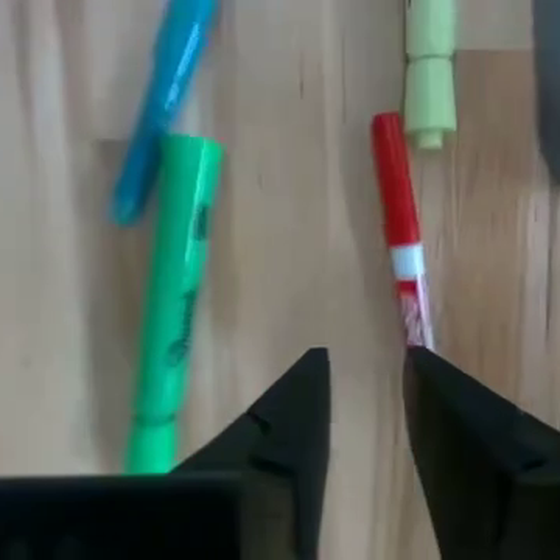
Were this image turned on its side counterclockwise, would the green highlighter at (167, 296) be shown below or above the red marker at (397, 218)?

below

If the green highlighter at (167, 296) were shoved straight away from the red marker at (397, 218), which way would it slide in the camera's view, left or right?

left

